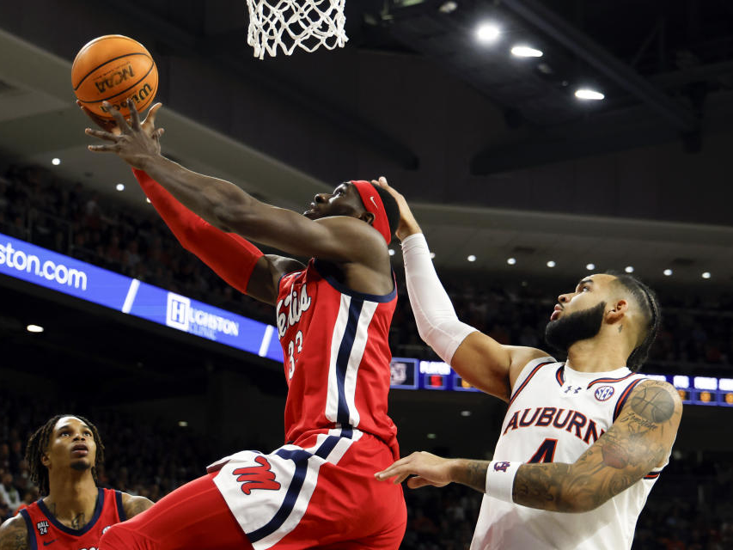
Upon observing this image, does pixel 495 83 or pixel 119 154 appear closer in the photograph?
pixel 119 154

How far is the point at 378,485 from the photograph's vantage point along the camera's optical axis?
10.8 ft

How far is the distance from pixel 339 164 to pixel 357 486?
710 inches

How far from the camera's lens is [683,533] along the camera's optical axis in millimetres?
21878

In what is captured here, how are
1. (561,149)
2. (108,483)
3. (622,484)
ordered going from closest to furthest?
(622,484)
(108,483)
(561,149)

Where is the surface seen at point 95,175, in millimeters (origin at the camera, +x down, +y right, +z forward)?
(-1926, -5252, 20874)

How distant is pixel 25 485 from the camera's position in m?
14.4

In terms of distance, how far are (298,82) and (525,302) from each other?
7976 mm

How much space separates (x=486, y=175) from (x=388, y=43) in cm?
343

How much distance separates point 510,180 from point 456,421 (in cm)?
718

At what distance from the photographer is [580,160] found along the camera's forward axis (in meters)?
23.3

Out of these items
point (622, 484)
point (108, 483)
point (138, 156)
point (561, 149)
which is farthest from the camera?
point (561, 149)

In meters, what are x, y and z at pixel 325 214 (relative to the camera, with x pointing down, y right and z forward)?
(-0.21, -0.14, 3.70)

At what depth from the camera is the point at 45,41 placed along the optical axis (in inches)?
623

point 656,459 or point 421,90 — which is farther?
point 421,90

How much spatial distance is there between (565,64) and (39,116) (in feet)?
29.5

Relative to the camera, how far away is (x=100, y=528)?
17.2ft

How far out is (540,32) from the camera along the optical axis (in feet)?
55.3

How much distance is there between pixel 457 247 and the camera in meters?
24.8

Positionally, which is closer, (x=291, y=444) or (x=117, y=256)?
(x=291, y=444)

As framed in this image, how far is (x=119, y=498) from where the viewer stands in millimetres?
5360

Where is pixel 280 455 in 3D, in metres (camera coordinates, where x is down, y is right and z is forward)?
(0.54, -0.26, 3.24)

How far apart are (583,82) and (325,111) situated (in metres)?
4.92
